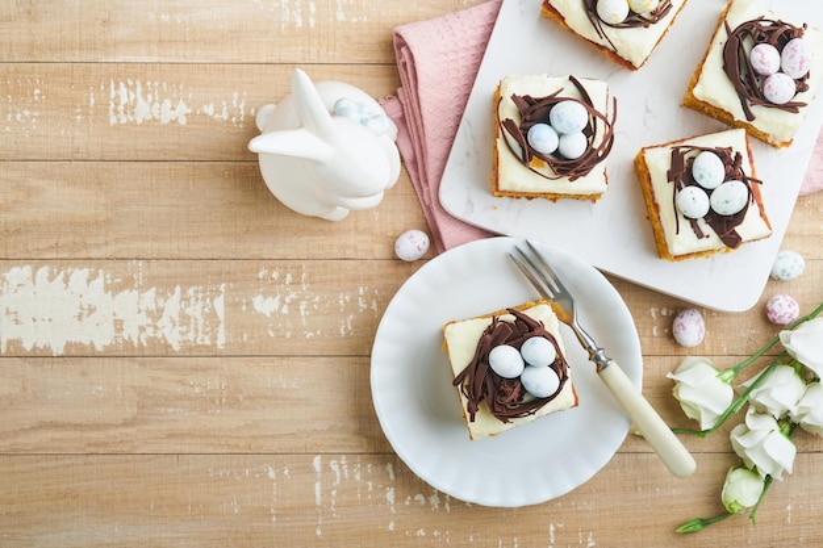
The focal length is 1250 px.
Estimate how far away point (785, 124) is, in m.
0.796
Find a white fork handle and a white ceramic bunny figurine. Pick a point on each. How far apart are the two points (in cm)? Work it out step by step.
White fork handle: pixel (648, 422), depth ≈ 78.6 cm
White ceramic bunny figurine: pixel (326, 149), depth ≈ 69.1 cm
Offset across the image ≈ 25.4 cm
Depth offset = 78.6 - 69.1 = 9.5 cm
Straight-line distance = sqrt(offset across the image^2 + depth offset^2) = sqrt(25.4^2 + 9.5^2) = 27.1 cm
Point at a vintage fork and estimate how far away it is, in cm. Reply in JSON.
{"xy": [606, 364], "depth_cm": 78.9}
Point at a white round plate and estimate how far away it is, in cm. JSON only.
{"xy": [437, 401], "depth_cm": 82.2}
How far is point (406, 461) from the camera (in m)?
0.804
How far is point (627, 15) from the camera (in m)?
0.790
